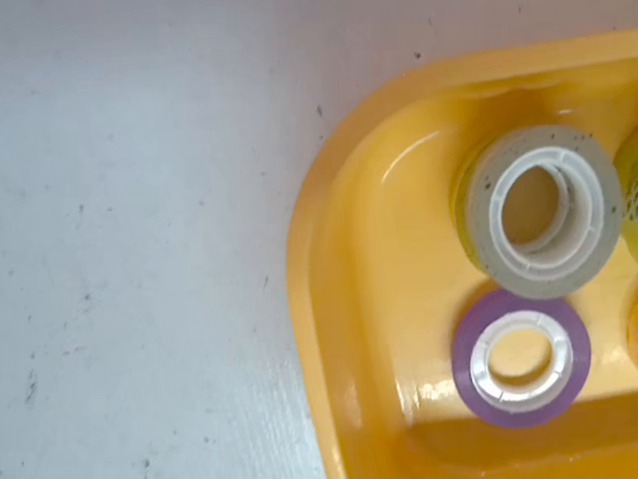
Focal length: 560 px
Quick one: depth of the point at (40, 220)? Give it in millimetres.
around 216 millimetres
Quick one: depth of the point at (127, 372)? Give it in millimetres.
around 226 millimetres
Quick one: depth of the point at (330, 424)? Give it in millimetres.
around 148 millimetres
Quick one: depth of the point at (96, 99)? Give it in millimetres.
around 205 millimetres
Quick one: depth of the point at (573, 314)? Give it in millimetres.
around 190 millimetres
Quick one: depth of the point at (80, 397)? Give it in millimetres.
around 231 millimetres
